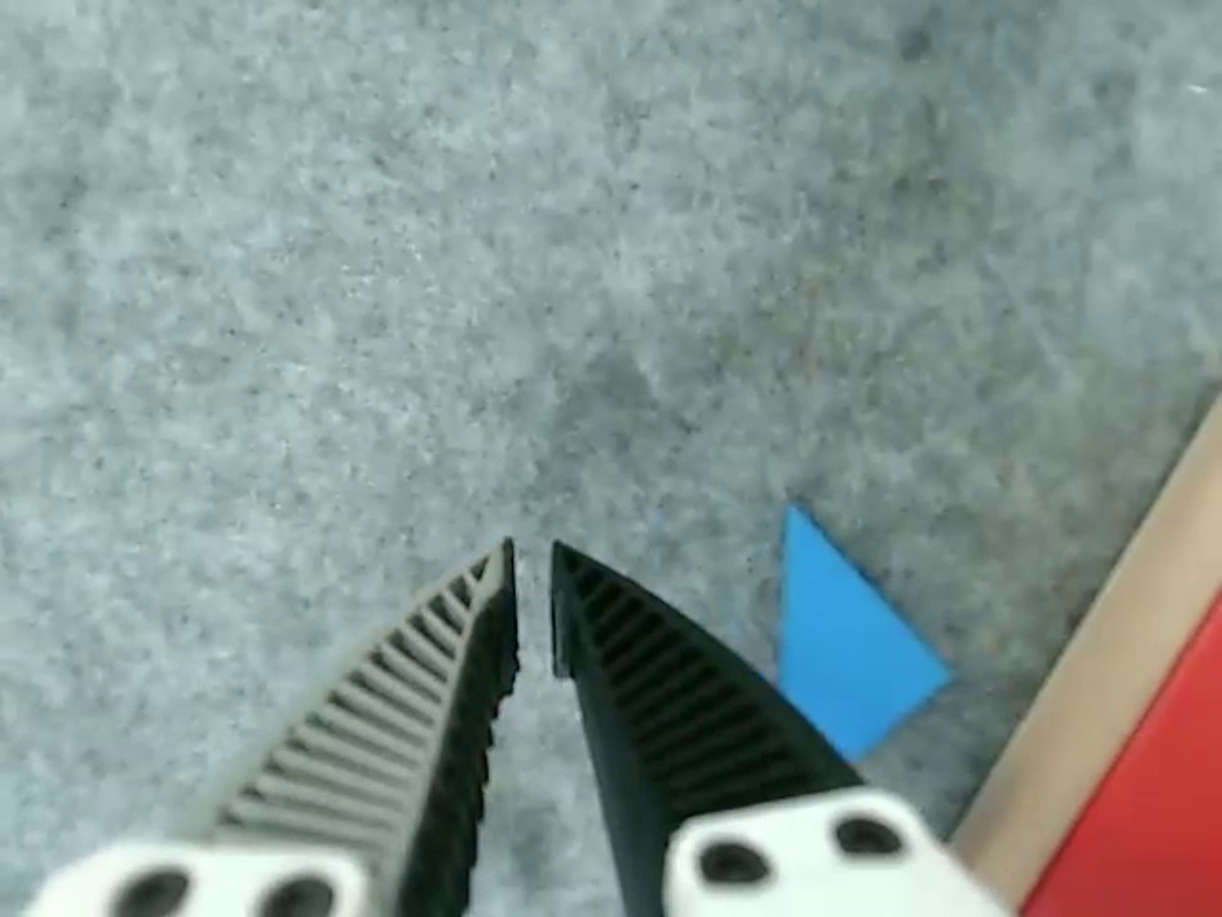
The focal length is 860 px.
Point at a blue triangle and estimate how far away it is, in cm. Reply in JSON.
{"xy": [860, 669], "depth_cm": 13.6}
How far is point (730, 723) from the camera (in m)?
0.09
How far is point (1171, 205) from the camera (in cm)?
12.9
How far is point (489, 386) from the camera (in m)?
0.13
